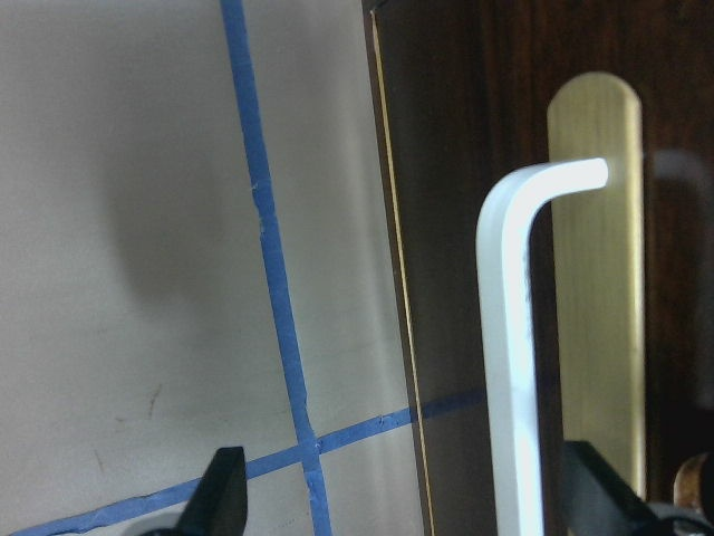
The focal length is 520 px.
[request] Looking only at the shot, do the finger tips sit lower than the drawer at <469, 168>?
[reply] yes
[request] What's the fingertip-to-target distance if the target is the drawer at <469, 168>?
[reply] 10.8 centimeters
